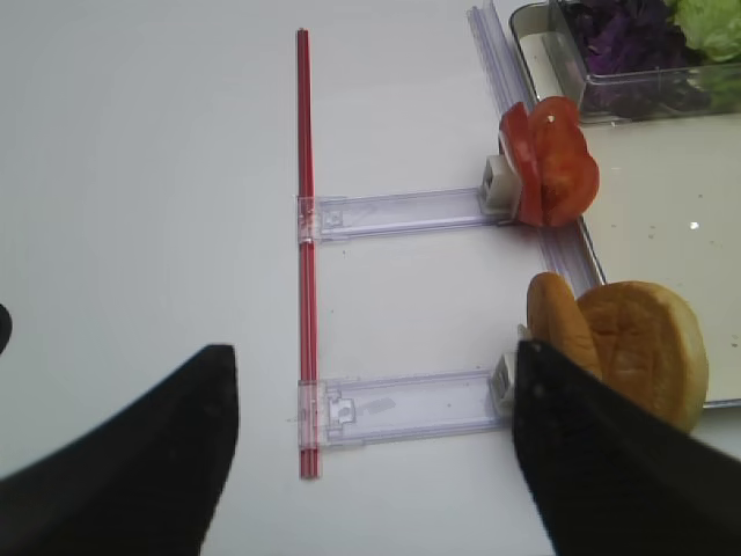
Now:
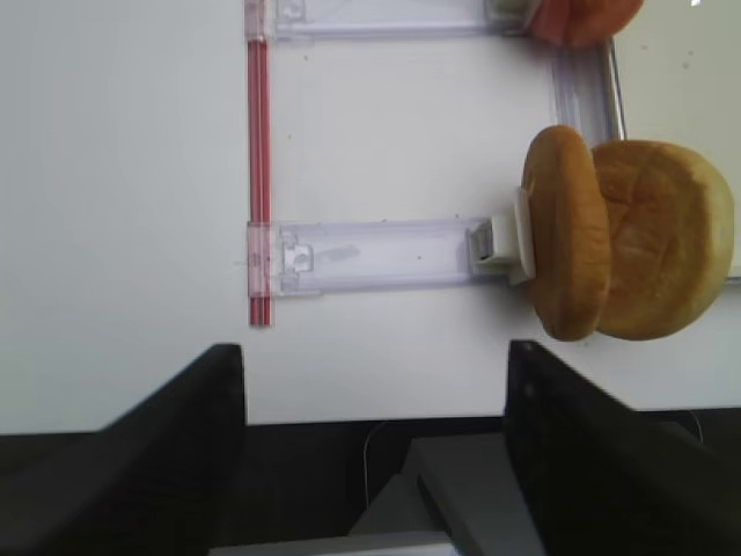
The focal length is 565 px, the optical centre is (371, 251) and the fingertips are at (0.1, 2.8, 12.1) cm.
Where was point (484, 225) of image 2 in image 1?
[500, 365]
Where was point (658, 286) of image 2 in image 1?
[654, 398]
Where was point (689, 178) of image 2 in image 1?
[655, 302]
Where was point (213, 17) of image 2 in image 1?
[273, 229]
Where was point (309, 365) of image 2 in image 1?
[355, 513]
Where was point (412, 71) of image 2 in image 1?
[429, 256]
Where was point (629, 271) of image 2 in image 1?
[628, 389]
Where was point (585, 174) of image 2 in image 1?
[565, 298]
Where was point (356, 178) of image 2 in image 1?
[388, 341]
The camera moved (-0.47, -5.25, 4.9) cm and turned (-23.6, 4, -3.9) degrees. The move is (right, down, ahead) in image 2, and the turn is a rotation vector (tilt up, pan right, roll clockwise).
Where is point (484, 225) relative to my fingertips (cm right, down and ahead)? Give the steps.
In image 1: (500, 365)
Lens distortion: small
Corrected for the turn = (500, 365) rotated by (23.6, -4, 3.9) degrees = (459, 136)
Parallax in y = 136 - 225 = -89 px
Pixels from centre = 136 - 251 = -115 px
Depth = (focal length * move down - pixels from centre * move ahead) / parallax = (565 * (-5.25) - (-115) * 4.9) / (-89) = (-2966.25 - (-563.5)) / (-89) = -2402.75 / (-89) = 27.0 cm
Right of the camera = (x - centre x) * depth / focal length = (484 - 371) * 27.0 / 565 = 5.4 cm
Down from the camera = (y - centre y) * depth / focal length = (225 - 251) * 27.0 / 565 = -1.2 cm
From the fingertips = (right, down, depth) - fingertips = (5.4, -1.2, 27.0) - (0.1, 2.8, 12.1) = (5.3, -4.0, 14.9) cm
Between the fingers? no
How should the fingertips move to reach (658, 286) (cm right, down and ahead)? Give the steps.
In image 1: (654, 398)
Lens distortion: small
Corrected for the turn = (654, 398) rotated by (23.6, -4, 3.9) degrees = (597, 177)
Parallax in y = 177 - 286 = -109 px
Pixels from centre = 177 - 251 = -74 px
Depth = (focal length * move down - pixels from centre * move ahead) / parallax = (565 * (-5.25) - (-74) * 4.9) / (-109) = (-2966.25 - (-362.6)) / (-109) = -2603.65 / (-109) = 23.9 cm
Right of the camera = (x - centre x) * depth / focal length = (658 - 371) * 23.9 / 565 = 12.1 cm
Down from the camera = (y - centre y) * depth / focal length = (286 - 251) * 23.9 / 565 = 1.5 cm
From the fingertips = (right, down, depth) - fingertips = (12.1, 1.5, 23.9) - (0.1, 2.8, 12.1) = (12.0, -1.3, 11.8) cm
Between the fingers? no
